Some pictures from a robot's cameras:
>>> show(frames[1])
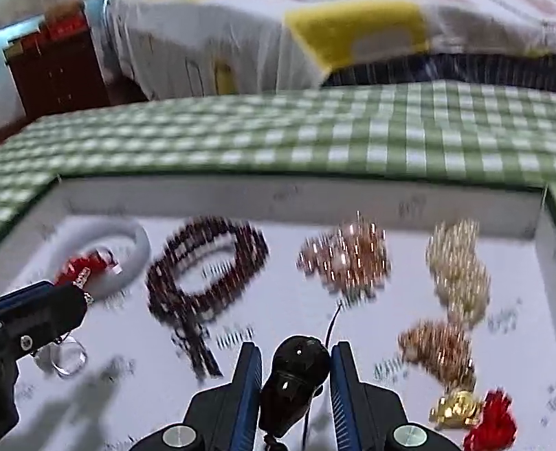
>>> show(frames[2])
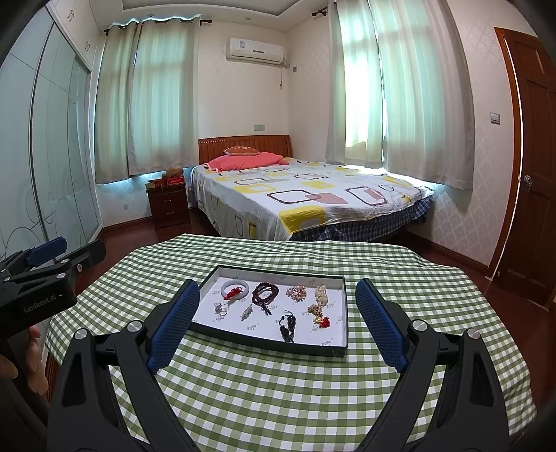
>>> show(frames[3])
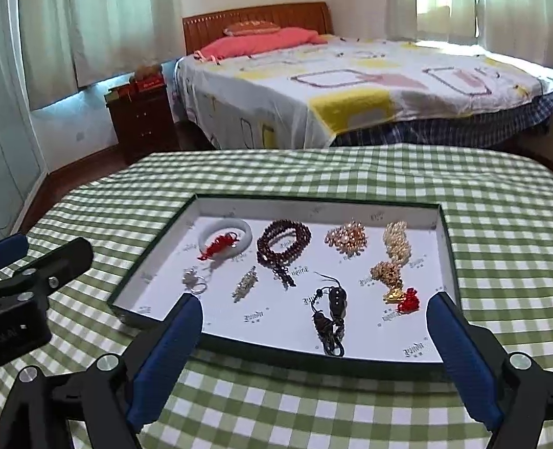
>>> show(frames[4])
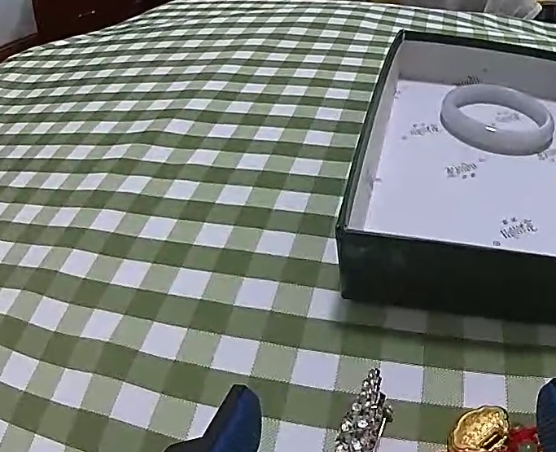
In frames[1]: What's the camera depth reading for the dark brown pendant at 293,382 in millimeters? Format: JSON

{"result_mm": 112}

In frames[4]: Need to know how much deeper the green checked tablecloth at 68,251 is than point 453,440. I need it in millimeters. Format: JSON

{"result_mm": 89}

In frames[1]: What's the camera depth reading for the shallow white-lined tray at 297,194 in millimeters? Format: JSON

{"result_mm": 244}

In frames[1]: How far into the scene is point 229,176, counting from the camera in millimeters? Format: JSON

{"result_mm": 252}

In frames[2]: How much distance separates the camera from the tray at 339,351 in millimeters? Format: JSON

{"result_mm": 308}

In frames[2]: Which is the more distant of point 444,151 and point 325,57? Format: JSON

{"result": "point 325,57"}

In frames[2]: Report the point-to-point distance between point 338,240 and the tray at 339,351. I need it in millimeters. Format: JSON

{"result_mm": 705}

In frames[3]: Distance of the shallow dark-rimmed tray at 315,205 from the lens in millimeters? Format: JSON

{"result_mm": 388}

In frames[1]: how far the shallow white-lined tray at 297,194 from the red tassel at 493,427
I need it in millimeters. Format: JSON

{"result_mm": 163}

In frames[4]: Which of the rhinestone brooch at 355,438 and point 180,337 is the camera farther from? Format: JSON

{"result": "point 180,337"}

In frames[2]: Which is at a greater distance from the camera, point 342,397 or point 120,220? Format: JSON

{"result": "point 120,220"}

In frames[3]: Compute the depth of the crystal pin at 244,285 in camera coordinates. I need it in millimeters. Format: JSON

{"result_mm": 327}

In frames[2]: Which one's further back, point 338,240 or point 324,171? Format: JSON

{"result": "point 324,171"}

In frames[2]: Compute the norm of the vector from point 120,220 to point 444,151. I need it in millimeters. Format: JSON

{"result_mm": 3476}

